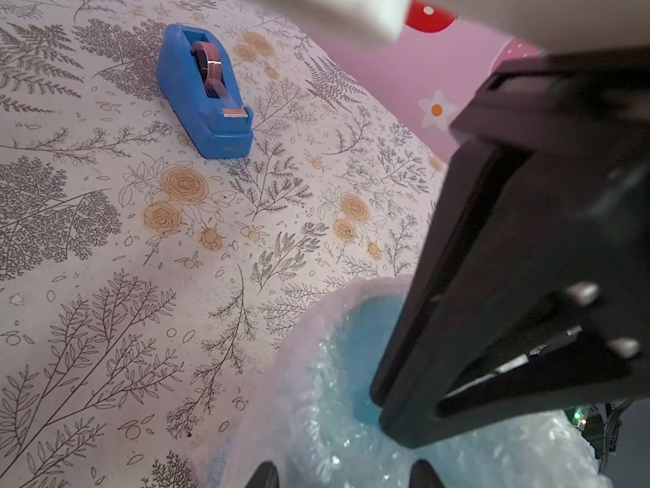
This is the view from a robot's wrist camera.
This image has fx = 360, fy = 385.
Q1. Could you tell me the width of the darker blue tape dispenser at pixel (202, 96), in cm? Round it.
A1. I'd say 6 cm.

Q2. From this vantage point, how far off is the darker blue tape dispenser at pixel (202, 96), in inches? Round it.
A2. Roughly 12 in.

